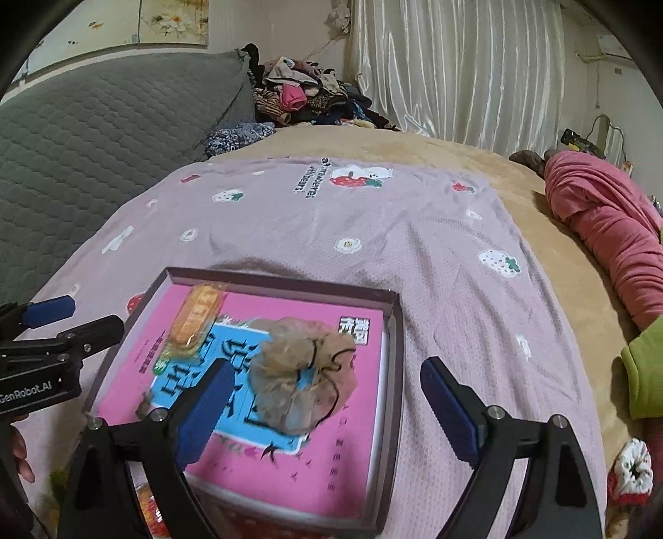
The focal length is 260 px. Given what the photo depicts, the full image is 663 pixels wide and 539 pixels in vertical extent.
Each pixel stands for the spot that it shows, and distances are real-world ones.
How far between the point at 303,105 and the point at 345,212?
126.2 cm

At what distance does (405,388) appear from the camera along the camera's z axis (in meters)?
0.210

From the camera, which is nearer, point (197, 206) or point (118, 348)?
point (118, 348)

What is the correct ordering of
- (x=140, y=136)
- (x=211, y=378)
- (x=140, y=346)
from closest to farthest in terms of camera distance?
(x=211, y=378) → (x=140, y=346) → (x=140, y=136)

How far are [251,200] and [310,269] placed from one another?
24.3 cm

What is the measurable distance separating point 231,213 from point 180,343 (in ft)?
0.920

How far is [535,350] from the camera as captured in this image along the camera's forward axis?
21.8 centimetres

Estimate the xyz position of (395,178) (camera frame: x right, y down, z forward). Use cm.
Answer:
(15.5, -26.1, 54.3)

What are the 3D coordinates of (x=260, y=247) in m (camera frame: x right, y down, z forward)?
(-0.096, -0.060, 0.347)

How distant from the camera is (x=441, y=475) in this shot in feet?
0.486

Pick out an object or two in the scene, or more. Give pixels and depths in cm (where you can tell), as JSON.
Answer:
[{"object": "pink book", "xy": [356, 469], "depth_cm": 16.1}, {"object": "red-and-white scrunchie", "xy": [632, 469]}, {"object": "beige fluffy scrunchie", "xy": [303, 373], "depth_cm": 18.7}, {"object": "wrapped orange snack", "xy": [198, 319], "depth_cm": 23.9}, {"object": "shallow grey box", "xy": [396, 332], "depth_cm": 23.6}]

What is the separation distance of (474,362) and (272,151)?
88.0 centimetres

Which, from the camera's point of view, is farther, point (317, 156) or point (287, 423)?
point (317, 156)

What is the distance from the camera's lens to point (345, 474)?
15.9 cm

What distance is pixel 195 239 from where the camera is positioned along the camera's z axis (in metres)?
0.374

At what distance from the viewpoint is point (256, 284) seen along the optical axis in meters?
0.286

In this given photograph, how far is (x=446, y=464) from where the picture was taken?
0.508 feet

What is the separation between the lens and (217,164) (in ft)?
2.187
